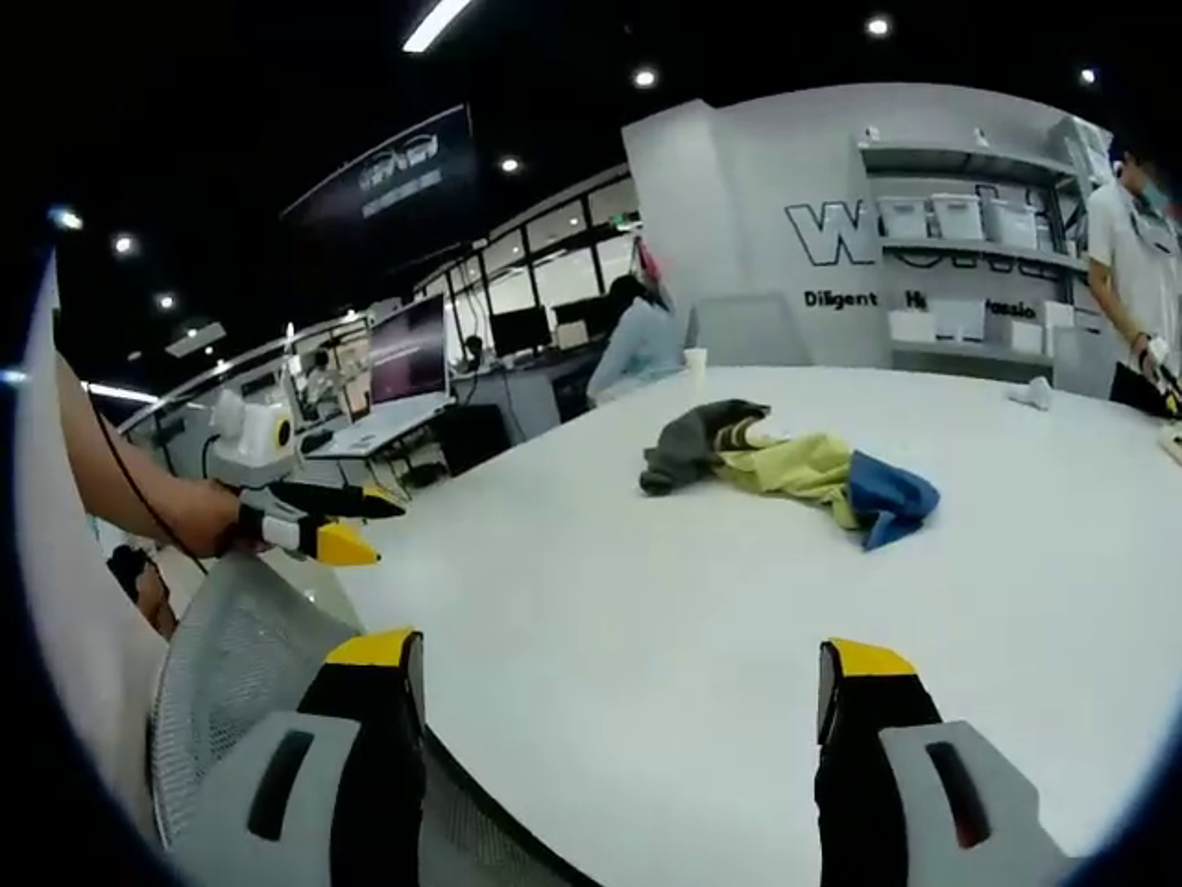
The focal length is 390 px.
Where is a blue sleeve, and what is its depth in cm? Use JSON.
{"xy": [625, 340], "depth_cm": 220.9}
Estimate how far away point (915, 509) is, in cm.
30.2
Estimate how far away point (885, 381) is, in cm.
78.5
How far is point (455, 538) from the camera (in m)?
0.479
